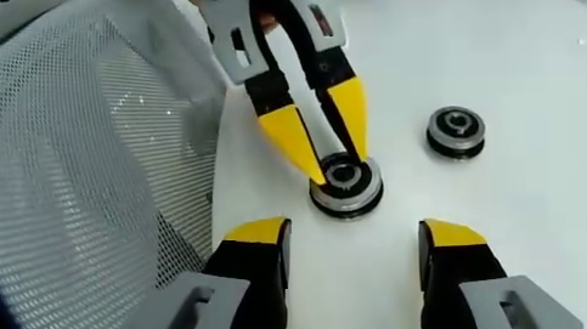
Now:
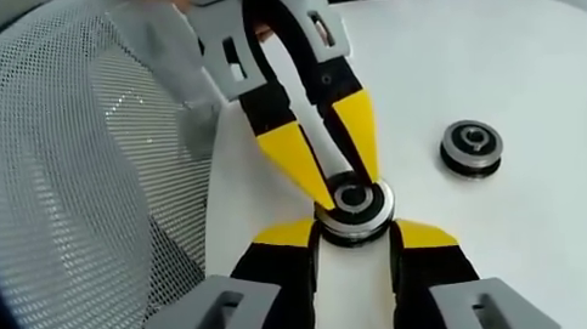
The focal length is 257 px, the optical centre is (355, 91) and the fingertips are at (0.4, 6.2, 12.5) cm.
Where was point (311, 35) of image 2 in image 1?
[311, 26]
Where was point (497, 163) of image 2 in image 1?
[480, 145]
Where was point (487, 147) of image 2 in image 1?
[470, 130]
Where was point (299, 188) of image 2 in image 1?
[296, 166]
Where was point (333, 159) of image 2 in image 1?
[328, 140]
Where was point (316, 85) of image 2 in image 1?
[315, 71]
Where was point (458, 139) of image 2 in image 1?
[443, 123]
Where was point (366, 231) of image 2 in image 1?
[355, 204]
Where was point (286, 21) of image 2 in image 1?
[289, 12]
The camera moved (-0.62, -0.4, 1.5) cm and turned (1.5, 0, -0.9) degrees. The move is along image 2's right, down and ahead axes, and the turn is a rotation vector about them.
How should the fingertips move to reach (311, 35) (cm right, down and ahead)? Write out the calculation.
In image 1: (311, 26)
Lens distortion: small
Without the rotation = (311, 26) rotated by (-1.5, 0, 0.9) degrees = (312, 32)
Shift in y = 32 - 35 = -3 px, too small to triangulate
Depth ≈ 13.5 cm
Right of the camera = (x - centre x) · depth / focal length = (311 - 355) · 13.5 / 257 = -2.3 cm
Down from the camera = (y - centre y) · depth / focal length = (35 - 91) · 13.5 / 257 = -2.9 cm
From the fingertips = (right, down, depth) - fingertips = (-2.3, -2.9, 13.5) - (0.4, 6.2, 12.5) = (-2.7, -9.1, 1.0) cm
Is that point where the fingertips would close? no
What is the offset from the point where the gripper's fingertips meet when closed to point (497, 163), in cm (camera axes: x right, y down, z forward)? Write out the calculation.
In image 1: (480, 145)
Lens distortion: too large to triangulate
Depth ≈ 14.3 cm
Right of the camera ≈ 9.2 cm
Down from the camera ≈ 4.6 cm
From the fingertips = (right, down, depth) - fingertips = (9.2, 4.6, 14.3) - (0.4, 6.2, 12.5) = (8.8, -1.6, 1.8) cm
Is that point where the fingertips would close? no
